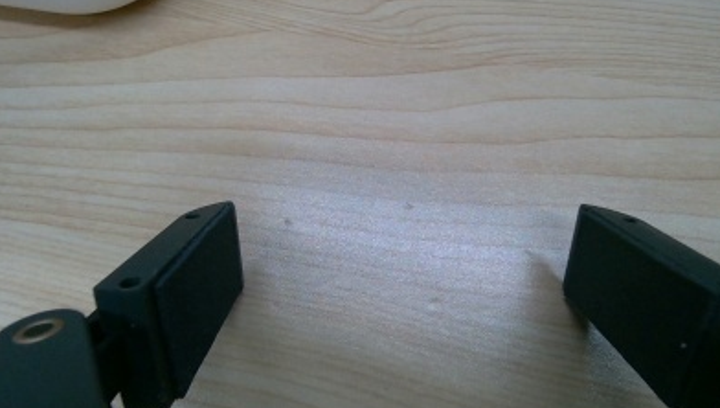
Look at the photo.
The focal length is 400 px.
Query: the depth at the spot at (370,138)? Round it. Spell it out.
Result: Twelve centimetres.
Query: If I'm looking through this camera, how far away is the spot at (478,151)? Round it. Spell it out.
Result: Twelve centimetres.
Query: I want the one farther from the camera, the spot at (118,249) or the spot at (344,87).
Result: The spot at (344,87).
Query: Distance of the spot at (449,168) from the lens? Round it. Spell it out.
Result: Twelve centimetres.
